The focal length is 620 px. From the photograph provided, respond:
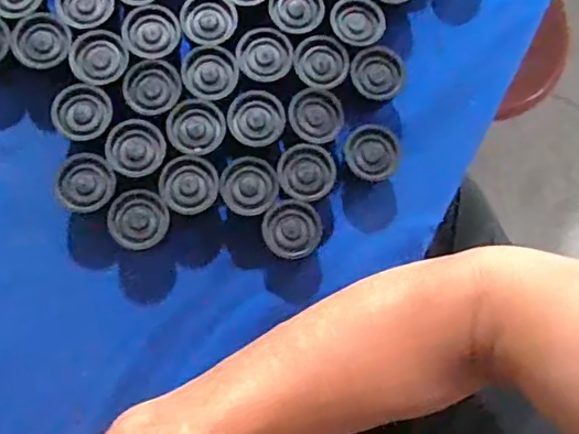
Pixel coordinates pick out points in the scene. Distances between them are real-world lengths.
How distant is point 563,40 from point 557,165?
30.2 centimetres

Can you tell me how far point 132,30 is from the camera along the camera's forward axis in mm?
386

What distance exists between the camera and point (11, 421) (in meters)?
0.377

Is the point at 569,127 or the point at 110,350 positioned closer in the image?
the point at 110,350

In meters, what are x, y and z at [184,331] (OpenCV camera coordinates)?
(-0.066, 0.072, 0.391)

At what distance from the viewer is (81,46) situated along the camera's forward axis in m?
0.381

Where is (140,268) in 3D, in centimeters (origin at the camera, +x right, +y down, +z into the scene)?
(-9.4, 3.2, 38.9)

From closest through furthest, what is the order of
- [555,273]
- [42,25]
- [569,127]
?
[555,273] < [42,25] < [569,127]

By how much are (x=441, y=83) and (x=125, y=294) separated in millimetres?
255

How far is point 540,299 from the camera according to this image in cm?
30.2

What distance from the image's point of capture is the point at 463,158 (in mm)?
418

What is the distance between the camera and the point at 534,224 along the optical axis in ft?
3.650

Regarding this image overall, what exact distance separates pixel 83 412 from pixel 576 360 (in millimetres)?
283

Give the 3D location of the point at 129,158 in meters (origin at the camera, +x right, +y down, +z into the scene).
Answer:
(-0.096, -0.035, 0.372)

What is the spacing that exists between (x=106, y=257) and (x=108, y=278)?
0.044 ft

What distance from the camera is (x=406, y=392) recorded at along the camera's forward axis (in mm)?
329

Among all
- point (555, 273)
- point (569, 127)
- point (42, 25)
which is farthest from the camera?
point (569, 127)

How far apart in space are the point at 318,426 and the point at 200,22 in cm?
25.2

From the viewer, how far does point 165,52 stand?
1.264 feet

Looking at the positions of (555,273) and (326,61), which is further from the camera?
(326,61)

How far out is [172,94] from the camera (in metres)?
0.380

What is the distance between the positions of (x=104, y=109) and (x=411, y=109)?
0.201 metres

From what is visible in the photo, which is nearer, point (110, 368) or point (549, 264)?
point (549, 264)
